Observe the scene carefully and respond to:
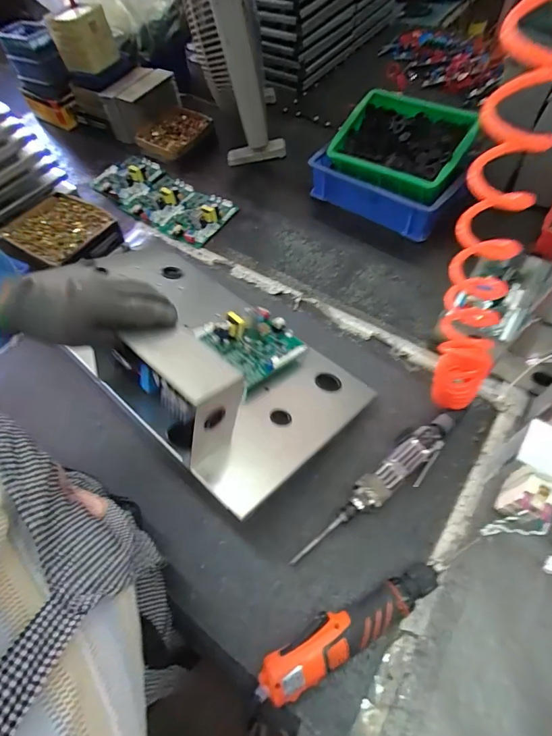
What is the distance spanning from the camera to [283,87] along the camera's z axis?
4.001 feet

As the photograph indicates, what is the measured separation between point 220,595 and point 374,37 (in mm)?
1555

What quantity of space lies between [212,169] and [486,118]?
91.4 cm

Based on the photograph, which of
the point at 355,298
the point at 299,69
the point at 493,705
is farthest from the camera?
the point at 299,69

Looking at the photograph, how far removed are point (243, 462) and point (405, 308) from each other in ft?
1.487

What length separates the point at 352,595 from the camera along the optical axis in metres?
0.487

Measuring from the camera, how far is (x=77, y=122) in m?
1.271

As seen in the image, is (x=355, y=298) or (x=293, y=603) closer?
(x=293, y=603)

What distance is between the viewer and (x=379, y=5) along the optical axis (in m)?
1.185

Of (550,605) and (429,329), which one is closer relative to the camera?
(550,605)

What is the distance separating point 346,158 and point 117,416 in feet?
2.190

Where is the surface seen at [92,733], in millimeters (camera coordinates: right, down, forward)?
(-92, 182, 195)

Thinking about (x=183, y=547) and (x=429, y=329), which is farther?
(x=429, y=329)

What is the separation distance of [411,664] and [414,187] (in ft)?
2.466

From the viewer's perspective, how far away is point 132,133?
3.691 ft

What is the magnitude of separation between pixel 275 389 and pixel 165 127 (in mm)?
955

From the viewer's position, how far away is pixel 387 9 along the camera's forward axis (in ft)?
4.063

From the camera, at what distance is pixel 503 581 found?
482 mm

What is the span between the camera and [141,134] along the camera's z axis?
42.93 inches

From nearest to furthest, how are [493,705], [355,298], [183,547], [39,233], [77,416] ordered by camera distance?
1. [493,705]
2. [183,547]
3. [77,416]
4. [355,298]
5. [39,233]

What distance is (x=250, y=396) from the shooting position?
0.540 metres

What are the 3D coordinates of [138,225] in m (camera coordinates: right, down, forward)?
(-0.339, -0.350, 0.962)

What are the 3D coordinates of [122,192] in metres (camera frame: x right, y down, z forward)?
(-0.400, -0.456, 1.020)
